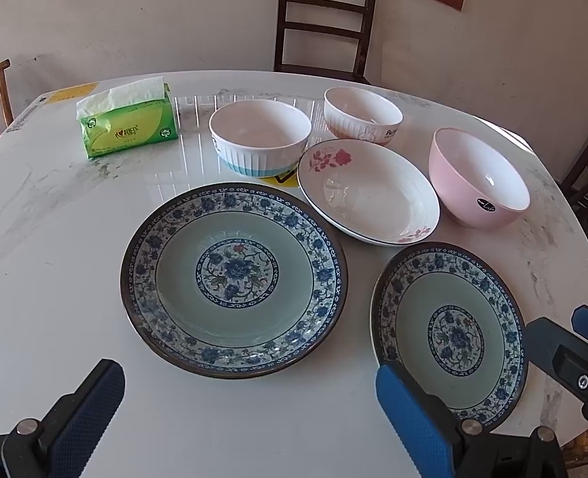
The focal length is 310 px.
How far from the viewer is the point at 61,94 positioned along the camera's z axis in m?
0.502

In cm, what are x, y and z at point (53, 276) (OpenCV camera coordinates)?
(-24.6, 3.3, 24.1)

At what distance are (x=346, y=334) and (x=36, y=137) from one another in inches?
23.58

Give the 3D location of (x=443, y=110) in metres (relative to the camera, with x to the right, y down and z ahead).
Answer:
(0.355, -0.303, 0.610)

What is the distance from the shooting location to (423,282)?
289 millimetres

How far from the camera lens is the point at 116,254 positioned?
10.58 inches

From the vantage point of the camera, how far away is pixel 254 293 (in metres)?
0.260

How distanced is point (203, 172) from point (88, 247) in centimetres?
16.3

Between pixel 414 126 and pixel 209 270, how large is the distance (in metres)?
0.463

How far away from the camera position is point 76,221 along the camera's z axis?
0.288 m

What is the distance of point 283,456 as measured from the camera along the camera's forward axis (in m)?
0.185

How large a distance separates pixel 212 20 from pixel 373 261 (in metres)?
1.067

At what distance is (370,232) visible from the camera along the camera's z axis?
0.328 meters

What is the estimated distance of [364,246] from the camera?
318mm

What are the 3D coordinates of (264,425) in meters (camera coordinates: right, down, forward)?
(-0.018, 0.139, 0.197)

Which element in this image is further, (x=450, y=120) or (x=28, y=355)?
(x=450, y=120)

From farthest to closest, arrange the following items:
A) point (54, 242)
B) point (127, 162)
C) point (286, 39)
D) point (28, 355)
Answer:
point (286, 39)
point (127, 162)
point (54, 242)
point (28, 355)

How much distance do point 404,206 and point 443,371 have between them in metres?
0.203

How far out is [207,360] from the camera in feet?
0.681

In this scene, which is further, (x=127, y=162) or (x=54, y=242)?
(x=127, y=162)

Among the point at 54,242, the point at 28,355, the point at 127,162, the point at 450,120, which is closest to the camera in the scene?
the point at 28,355

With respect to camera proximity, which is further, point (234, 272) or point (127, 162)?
point (127, 162)

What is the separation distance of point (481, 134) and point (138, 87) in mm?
682
